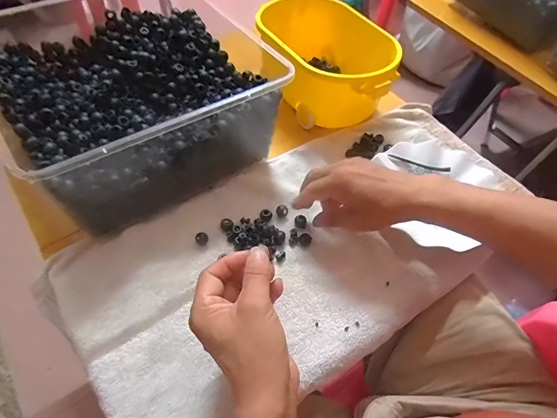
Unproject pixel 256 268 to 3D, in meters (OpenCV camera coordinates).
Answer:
(-0.018, 0.051, 0.300)

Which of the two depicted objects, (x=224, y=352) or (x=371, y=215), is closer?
(x=224, y=352)

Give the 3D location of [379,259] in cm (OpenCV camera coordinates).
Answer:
(12.4, 6.3, 43.5)

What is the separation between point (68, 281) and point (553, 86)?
2.963 feet

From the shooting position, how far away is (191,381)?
1.132 ft

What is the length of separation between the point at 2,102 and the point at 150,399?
14.28 inches

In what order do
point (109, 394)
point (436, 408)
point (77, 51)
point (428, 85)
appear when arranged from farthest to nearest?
point (428, 85)
point (77, 51)
point (436, 408)
point (109, 394)

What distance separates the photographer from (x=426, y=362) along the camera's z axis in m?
0.434

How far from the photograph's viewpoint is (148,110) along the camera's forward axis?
498 millimetres

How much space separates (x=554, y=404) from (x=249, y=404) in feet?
1.191

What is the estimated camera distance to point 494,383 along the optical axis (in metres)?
0.394

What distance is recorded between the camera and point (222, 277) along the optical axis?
31.5cm

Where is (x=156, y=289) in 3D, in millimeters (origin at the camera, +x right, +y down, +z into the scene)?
(-137, 91, 402)

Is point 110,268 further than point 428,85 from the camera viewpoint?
No

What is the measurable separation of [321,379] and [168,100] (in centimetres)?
40.1

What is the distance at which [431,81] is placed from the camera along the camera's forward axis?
5.308 feet

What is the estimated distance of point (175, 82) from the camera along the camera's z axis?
511 millimetres

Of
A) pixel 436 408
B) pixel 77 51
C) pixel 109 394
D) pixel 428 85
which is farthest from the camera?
pixel 428 85

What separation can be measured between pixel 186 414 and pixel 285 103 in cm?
47.0

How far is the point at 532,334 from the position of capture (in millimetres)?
425

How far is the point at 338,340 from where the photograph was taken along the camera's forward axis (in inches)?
14.79

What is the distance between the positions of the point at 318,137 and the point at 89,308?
398 millimetres

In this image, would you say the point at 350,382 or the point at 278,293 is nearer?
the point at 278,293
